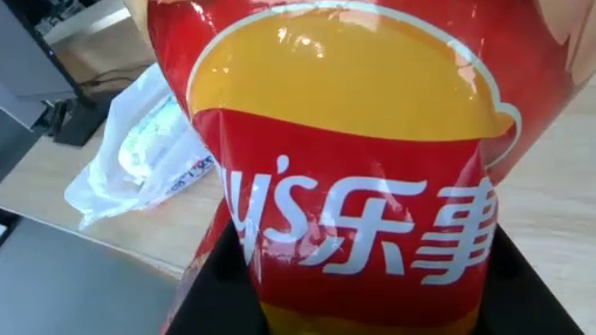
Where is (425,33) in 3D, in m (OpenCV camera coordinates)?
(0.019, -0.020, 0.056)

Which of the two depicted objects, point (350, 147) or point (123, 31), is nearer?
point (350, 147)

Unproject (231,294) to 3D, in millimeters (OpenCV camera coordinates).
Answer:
(-13, 26, 79)

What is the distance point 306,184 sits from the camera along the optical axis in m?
0.066

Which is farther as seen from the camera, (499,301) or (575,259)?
(575,259)

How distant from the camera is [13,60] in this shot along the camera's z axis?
2.998ft

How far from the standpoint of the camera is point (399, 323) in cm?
7.1

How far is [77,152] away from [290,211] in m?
1.027

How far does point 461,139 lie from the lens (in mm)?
60

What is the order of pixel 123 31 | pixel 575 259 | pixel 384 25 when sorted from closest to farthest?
pixel 384 25, pixel 575 259, pixel 123 31

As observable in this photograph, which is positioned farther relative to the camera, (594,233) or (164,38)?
(594,233)

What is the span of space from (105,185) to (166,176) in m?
0.126

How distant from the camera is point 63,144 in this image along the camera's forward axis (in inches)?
41.56

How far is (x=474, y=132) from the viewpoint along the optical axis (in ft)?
0.196

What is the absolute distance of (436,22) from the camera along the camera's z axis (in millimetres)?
55

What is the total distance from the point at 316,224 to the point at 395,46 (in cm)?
3.2

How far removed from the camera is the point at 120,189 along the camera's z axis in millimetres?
617

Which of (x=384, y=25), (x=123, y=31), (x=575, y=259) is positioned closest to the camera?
(x=384, y=25)

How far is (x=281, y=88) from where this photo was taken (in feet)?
0.206

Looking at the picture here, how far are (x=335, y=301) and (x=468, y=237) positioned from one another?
27 mm

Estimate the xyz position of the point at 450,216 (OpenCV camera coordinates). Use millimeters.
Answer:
(26, 8, 63)

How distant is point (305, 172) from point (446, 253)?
2.9 centimetres
